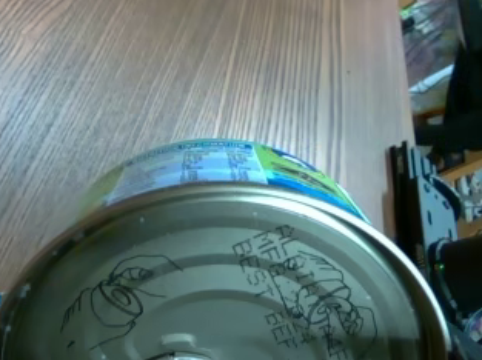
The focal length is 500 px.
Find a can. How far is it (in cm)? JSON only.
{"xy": [220, 270], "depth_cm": 7.4}
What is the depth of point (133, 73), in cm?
30.4
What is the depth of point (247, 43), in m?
0.405
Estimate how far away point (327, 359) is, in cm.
7.7
